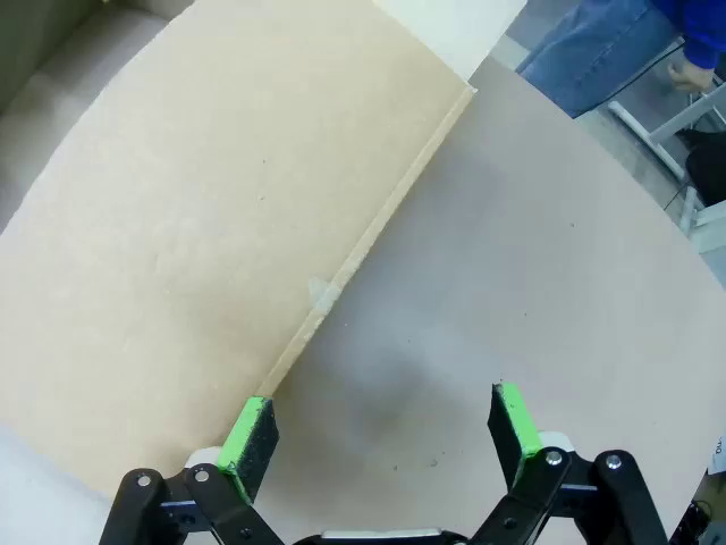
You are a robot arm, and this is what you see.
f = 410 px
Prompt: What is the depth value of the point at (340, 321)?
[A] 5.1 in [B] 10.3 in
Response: B

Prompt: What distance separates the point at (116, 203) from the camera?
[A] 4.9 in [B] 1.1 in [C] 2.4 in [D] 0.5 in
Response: A

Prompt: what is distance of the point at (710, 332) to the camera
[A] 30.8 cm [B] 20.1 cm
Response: A

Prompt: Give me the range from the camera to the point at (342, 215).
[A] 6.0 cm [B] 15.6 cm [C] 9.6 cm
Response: B

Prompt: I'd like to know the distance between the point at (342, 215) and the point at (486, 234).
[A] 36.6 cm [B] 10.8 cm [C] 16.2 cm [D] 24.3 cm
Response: C

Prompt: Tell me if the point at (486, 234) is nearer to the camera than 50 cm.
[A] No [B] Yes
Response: B

